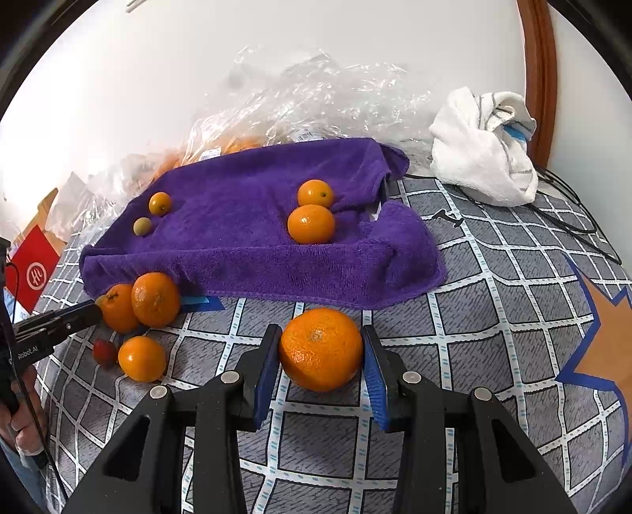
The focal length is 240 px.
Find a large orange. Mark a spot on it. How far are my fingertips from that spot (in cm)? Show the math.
Where the fingertips would meet: at (323, 336), depth ≈ 12.9 cm
Large orange: at (321, 343), depth ≈ 9.9 cm
Forward = object depth - fingertip depth = 9.9 - 12.9 = -3.0 cm
Right of the fingertips ≈ -0.1 cm
Down from the fingertips ≈ -0.5 cm
Straight-line distance = √(forward² + right² + down²) = √((-3.0)² + (-0.1)² + (-0.5)²) = 3.0 cm
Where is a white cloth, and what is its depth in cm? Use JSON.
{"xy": [477, 155], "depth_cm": 17.7}
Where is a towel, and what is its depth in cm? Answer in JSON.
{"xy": [200, 233], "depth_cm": 22.8}
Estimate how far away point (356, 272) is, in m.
0.135
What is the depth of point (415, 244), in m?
0.134
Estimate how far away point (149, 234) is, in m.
0.249
